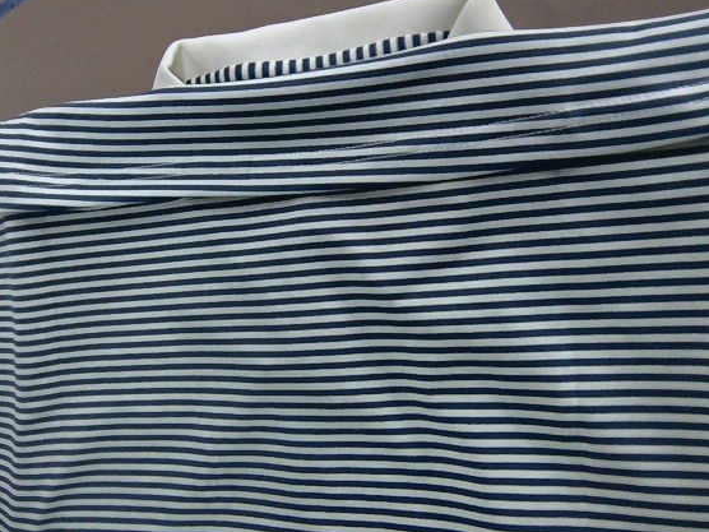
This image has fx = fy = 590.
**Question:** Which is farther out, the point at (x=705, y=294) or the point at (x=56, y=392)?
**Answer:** point at (x=56, y=392)

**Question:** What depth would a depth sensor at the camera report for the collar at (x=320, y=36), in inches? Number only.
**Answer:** 10.9

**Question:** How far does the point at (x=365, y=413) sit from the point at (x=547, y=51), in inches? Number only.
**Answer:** 6.9

